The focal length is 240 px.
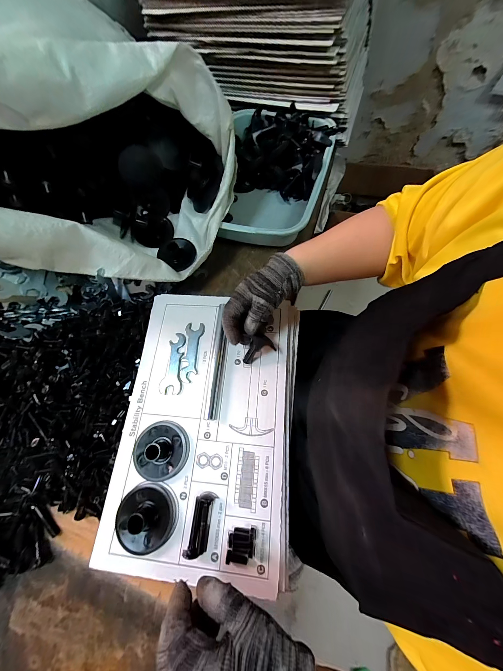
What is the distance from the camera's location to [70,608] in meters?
0.301

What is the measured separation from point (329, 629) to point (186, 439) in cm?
107.5

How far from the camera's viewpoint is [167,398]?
1.144ft

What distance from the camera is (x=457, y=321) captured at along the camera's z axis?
15.8 cm

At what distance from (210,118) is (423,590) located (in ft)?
1.789

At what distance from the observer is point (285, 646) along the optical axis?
192mm

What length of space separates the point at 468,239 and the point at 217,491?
1.186 feet

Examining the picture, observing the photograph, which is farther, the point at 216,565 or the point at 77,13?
the point at 77,13

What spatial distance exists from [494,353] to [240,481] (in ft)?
0.946

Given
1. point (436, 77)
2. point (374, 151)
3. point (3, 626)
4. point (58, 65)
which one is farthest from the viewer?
point (374, 151)

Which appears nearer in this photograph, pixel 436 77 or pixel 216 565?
pixel 216 565

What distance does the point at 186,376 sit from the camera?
35.8 cm

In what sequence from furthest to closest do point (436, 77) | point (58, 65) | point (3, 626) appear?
point (436, 77)
point (3, 626)
point (58, 65)

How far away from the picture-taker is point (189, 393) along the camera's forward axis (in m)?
0.350

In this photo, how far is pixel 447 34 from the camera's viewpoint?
76.6cm

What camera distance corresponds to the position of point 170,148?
0.428 meters

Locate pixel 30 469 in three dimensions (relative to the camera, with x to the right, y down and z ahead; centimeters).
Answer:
(-29.8, 18.1, 32.3)

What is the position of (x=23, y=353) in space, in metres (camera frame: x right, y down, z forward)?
(-0.310, 0.025, 0.326)

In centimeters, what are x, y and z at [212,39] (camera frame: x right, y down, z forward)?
(-7.3, -55.8, 45.2)

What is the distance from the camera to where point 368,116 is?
99.7 centimetres

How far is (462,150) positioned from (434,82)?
1.055 ft

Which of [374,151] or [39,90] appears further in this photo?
[374,151]

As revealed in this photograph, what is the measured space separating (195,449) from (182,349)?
0.477 ft
